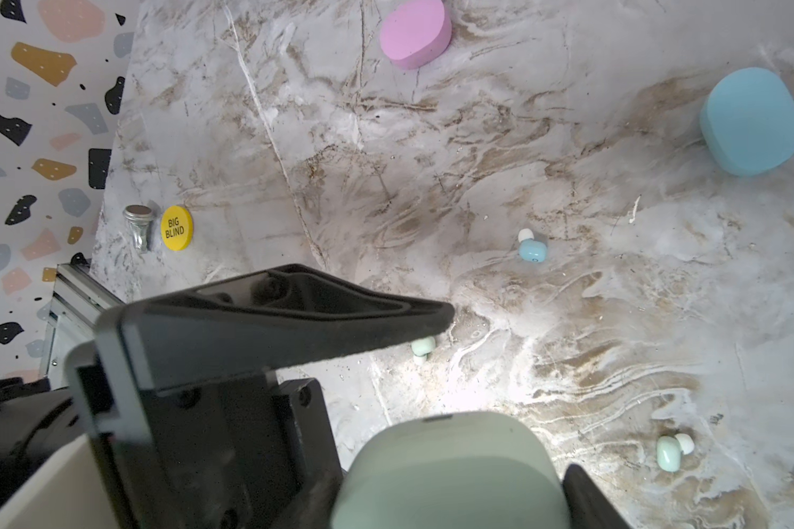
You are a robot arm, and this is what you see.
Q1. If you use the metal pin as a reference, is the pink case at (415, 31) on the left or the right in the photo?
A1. right

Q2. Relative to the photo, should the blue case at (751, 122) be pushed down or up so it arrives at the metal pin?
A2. down

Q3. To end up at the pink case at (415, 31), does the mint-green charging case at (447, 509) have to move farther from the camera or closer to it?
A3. farther

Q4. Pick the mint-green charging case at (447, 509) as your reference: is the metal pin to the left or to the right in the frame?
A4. left

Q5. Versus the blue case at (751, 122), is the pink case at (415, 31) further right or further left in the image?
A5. left

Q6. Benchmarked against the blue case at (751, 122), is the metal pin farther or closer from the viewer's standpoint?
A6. farther

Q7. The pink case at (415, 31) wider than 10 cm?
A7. no

